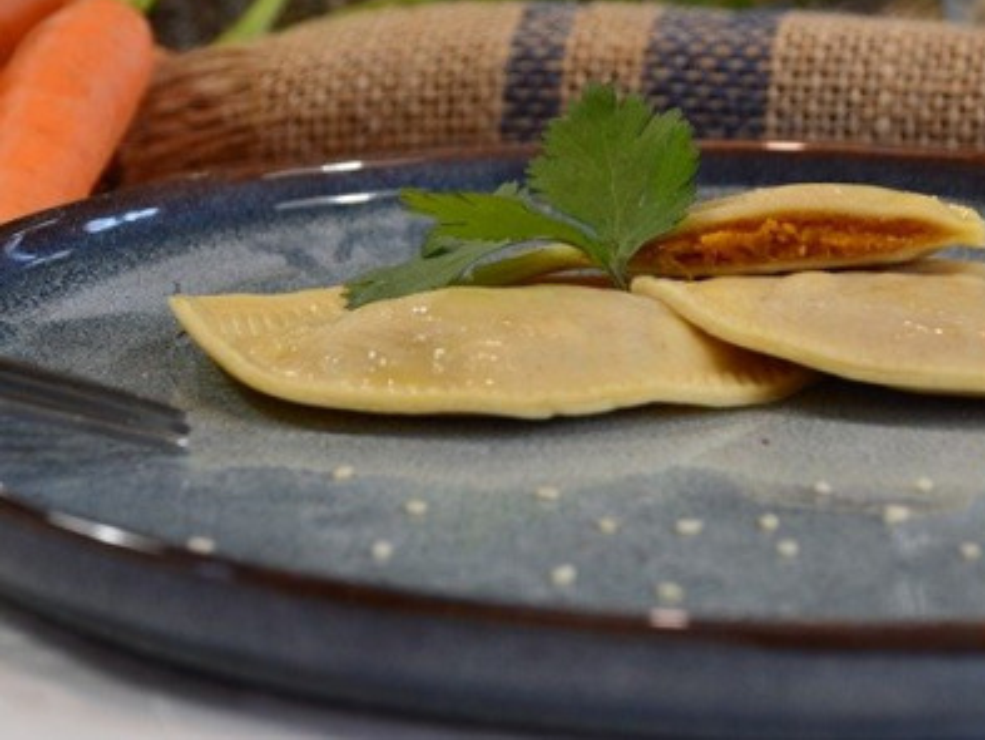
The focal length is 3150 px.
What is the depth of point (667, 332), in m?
0.410
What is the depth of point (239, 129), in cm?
59.6
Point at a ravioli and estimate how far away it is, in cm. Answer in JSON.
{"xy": [477, 349], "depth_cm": 40.2}
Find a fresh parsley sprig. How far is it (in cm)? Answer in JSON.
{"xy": [557, 204], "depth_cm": 43.6}
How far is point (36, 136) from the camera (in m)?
0.553
